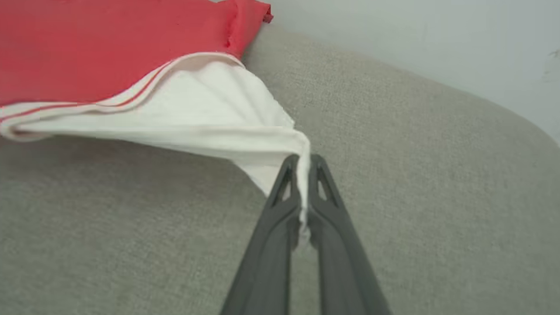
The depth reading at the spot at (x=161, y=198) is 7.4 in.
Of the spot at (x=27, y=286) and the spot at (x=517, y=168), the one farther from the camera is the spot at (x=517, y=168).
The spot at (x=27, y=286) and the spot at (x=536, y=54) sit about 24.7 in from each other.
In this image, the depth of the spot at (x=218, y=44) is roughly 11.1 in.
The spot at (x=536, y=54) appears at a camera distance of 15.8 in.
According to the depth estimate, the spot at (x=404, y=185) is 8.7 in from the camera.
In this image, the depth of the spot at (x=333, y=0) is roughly 17.9 in.
